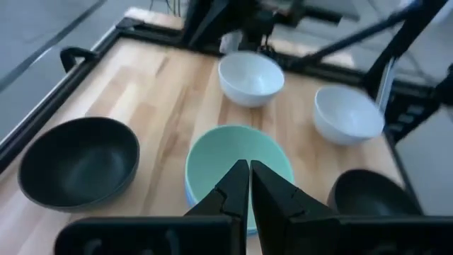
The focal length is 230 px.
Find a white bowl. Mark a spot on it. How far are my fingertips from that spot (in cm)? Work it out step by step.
Where the fingertips would meet: pixel (249, 169), depth ≈ 11.0 cm
White bowl: pixel (250, 74), depth ≈ 57.0 cm
Ahead = object depth - fingertip depth = 57.0 - 11.0 = 46.0 cm
Right of the fingertips ≈ 4.6 cm
Down from the fingertips ≈ -15.8 cm
Distance = sqrt(ahead^2 + right^2 + down^2) = sqrt(46.0^2 + 4.6^2 + (-15.8)^2) = 48.9 cm
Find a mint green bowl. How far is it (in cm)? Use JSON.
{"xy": [231, 142], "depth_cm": 33.5}
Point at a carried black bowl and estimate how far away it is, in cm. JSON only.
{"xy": [78, 170], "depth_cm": 36.3}
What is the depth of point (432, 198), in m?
1.458
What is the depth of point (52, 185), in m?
0.327
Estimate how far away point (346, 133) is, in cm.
44.3
